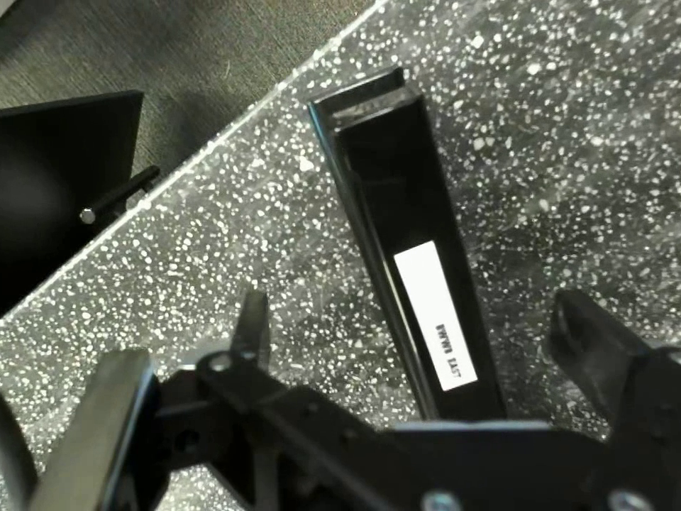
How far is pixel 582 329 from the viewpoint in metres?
0.145

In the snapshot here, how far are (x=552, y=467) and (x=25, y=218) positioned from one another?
0.626 metres

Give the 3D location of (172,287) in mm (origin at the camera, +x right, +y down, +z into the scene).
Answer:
(-72, 14, 222)

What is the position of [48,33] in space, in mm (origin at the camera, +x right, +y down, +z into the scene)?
(-523, -399, 917)

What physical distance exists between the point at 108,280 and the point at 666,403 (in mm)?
201

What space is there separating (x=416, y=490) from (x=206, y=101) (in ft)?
3.279

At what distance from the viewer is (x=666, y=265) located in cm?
22.3

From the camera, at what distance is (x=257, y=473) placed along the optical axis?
0.324 feet

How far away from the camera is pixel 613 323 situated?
5.42 inches

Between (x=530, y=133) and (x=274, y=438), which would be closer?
(x=274, y=438)

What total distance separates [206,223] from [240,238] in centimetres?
1.5

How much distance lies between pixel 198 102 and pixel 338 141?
909 millimetres

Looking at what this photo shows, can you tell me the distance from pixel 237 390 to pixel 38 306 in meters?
0.164

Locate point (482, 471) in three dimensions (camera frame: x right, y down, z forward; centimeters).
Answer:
(2.3, 3.5, 8.5)

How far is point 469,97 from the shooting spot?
200 millimetres

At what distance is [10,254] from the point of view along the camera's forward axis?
21.94 inches

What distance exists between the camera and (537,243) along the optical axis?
219mm

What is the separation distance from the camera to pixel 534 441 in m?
0.093

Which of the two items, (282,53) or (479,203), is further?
(282,53)

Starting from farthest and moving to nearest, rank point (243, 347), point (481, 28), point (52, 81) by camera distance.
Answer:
point (52, 81) → point (481, 28) → point (243, 347)

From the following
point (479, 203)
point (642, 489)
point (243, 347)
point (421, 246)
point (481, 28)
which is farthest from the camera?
point (479, 203)

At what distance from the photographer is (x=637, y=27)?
0.634 ft

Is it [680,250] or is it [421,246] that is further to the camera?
[680,250]
